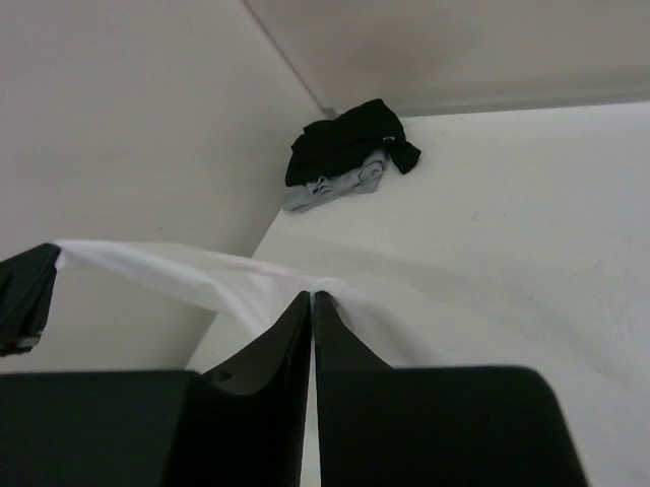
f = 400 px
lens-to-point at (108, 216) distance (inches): 26.8
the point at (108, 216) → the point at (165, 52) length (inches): 12.1
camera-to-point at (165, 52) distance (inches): 27.7
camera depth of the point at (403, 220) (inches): 25.6
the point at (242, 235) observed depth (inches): 35.1
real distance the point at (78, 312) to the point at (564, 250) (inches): 29.3
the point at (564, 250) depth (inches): 19.0
